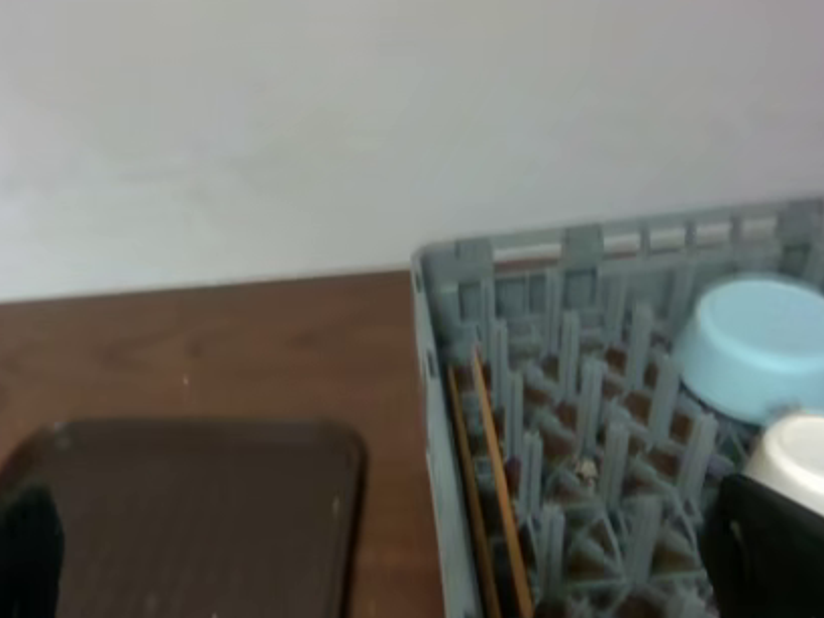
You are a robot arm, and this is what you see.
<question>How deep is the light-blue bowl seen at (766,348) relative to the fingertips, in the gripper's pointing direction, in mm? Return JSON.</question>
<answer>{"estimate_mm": 303}</answer>
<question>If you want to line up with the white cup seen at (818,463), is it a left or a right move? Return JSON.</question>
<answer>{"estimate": "right"}</answer>
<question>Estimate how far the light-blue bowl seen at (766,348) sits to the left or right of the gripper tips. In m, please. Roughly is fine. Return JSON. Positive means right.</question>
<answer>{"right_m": 0.26}</answer>
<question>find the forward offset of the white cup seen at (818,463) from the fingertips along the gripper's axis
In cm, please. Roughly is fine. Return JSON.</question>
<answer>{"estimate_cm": 20}</answer>
